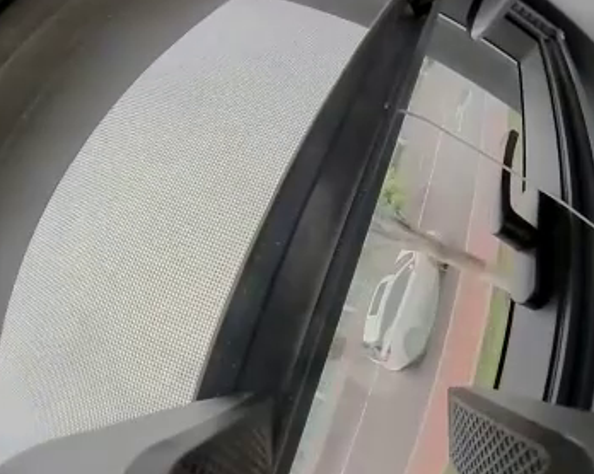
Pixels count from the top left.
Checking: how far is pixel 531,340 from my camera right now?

Roughly 0.138 meters

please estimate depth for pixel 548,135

Roughly 0.189 meters

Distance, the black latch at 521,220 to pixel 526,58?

Roughly 0.321 meters

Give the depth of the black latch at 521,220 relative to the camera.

Roughly 0.161 meters

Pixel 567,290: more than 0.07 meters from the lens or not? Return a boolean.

True

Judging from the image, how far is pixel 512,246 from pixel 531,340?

Roughly 0.081 meters

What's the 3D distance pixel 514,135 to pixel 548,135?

Roughly 0.076 meters

